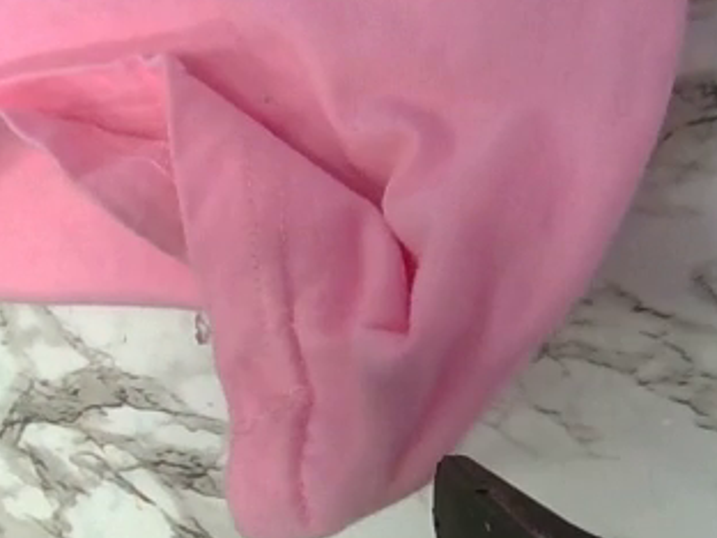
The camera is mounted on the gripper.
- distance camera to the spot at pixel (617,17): 16.6 centimetres.
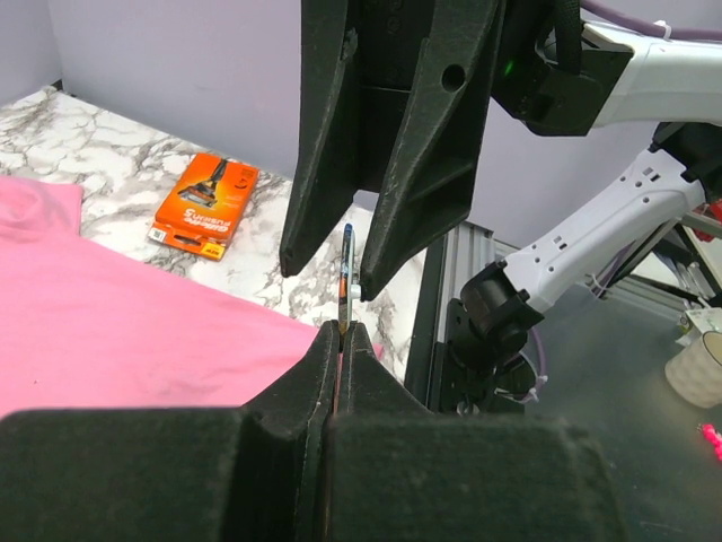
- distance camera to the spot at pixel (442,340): 61.7 centimetres.
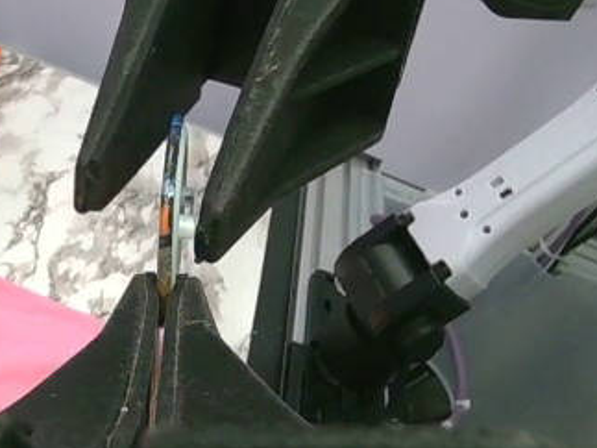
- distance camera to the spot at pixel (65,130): 66.6 centimetres.
